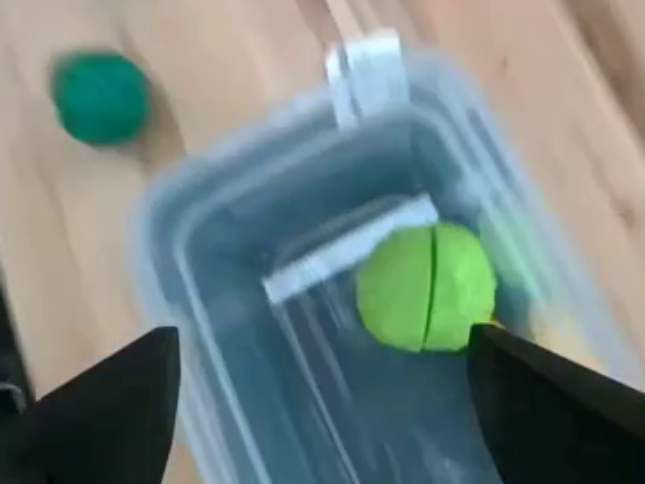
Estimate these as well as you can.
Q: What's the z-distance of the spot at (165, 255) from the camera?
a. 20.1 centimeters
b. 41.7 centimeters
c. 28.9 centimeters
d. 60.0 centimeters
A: a.
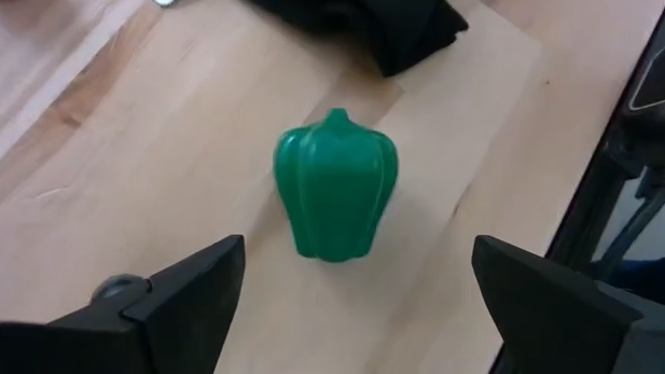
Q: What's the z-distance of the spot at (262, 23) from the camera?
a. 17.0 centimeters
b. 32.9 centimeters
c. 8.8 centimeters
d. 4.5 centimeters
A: a.
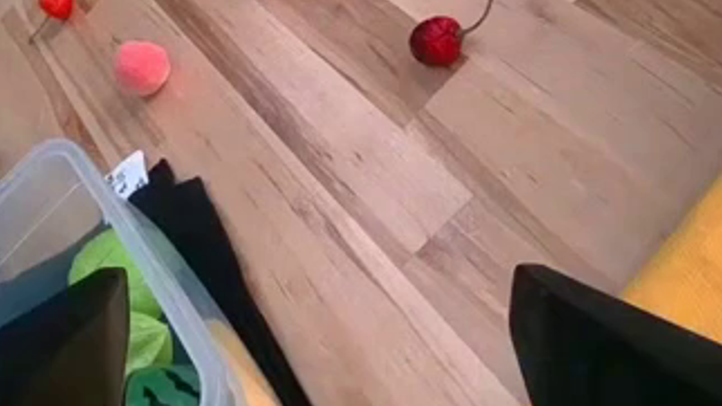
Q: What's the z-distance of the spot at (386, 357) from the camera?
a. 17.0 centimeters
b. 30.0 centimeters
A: b.
